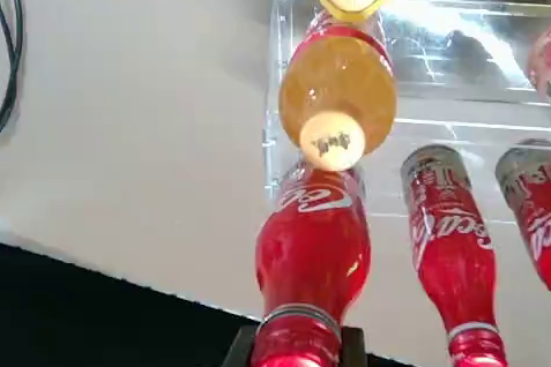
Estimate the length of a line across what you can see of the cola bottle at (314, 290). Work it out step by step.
Actual span ≈ 3.5 cm
Opposite edges: (260, 287), (358, 293)
Apparent span = √((358 - 260)² + (293 - 287)²) = 98 px
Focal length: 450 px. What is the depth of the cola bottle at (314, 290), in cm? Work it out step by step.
Depth = focal length × actual span / apparent span = 450 × 3.5 / 98 = 16.1 cm
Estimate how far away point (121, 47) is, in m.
0.481
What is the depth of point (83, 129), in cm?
54.7
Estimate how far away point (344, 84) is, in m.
0.166
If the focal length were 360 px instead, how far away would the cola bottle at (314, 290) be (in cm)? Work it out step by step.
Depth = focal length × actual span / apparent span = 360 × 3.5 / 98 = 12.9 cm
